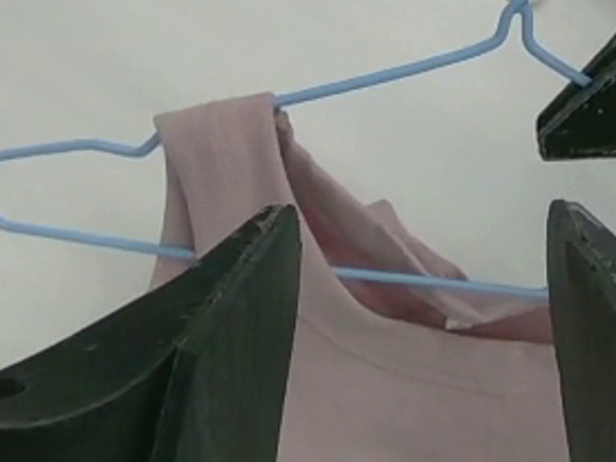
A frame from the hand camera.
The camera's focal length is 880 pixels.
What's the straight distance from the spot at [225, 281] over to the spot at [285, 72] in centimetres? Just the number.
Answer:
55.6
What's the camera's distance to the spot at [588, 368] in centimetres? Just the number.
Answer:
11.0
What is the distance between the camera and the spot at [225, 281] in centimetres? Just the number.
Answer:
11.1
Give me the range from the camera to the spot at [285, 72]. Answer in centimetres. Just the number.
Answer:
65.2
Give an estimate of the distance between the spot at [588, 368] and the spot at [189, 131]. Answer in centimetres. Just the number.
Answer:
24.5
